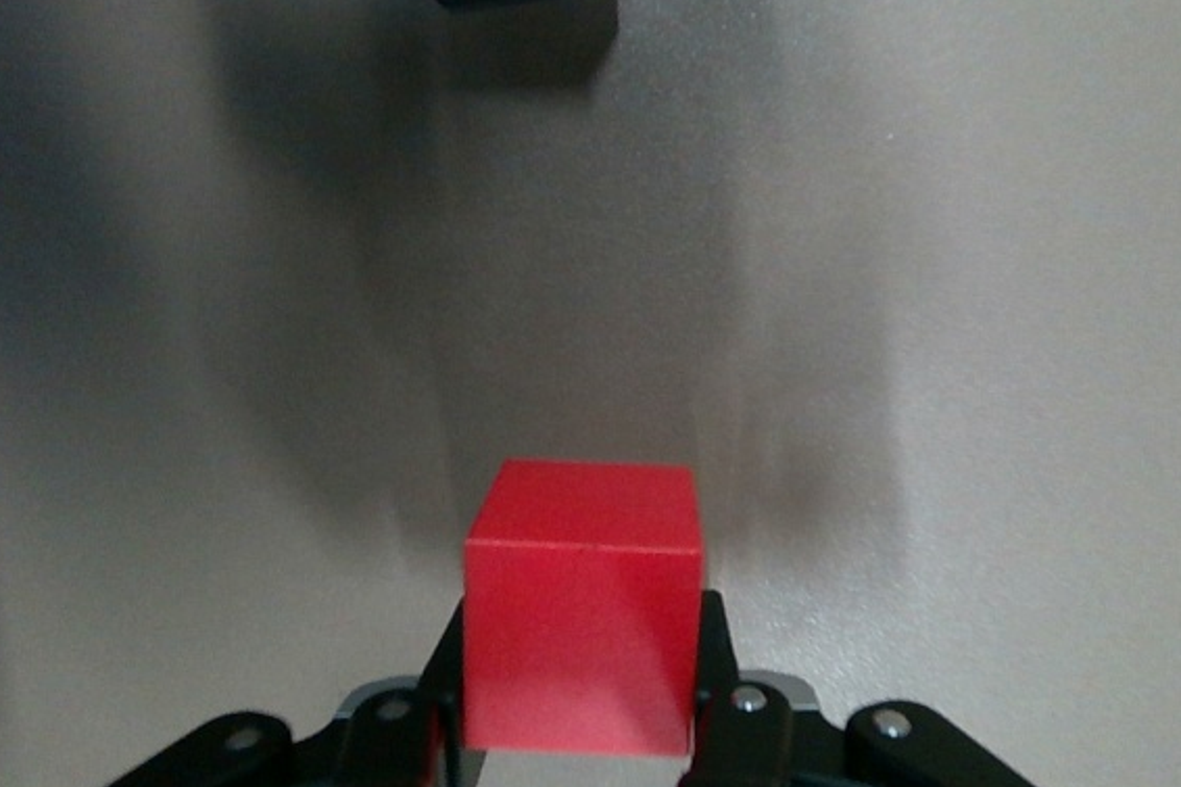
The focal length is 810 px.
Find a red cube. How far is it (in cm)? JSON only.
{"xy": [585, 552], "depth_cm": 11.7}
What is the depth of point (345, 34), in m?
0.167
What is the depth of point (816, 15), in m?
0.161
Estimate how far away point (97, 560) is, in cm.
17.9
